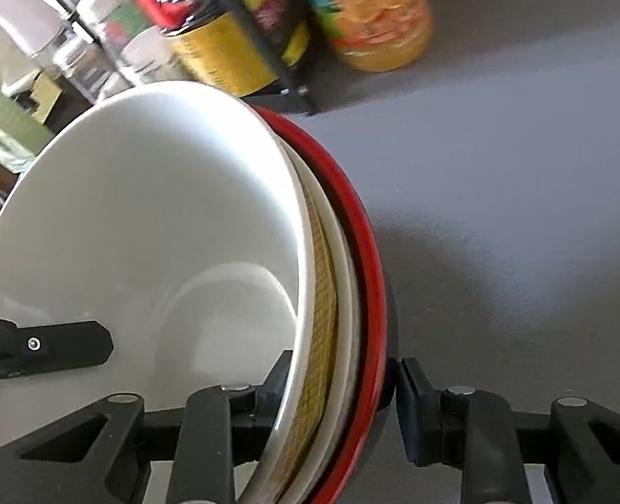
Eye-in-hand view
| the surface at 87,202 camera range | 172 mm. |
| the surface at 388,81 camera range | 374 mm. |
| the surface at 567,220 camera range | 272 mm. |
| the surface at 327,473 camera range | 103 mm. |
